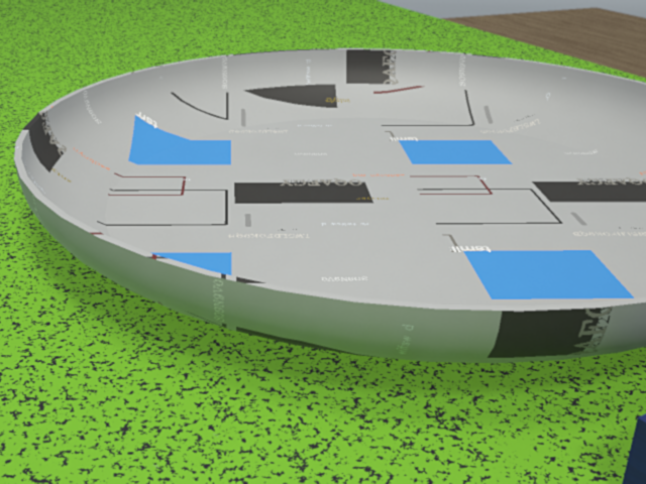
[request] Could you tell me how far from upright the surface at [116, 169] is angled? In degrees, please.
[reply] 65
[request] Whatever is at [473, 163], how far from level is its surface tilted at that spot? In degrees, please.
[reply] 0
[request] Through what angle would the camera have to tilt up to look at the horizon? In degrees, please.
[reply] 25
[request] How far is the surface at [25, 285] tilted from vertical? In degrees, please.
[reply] 90
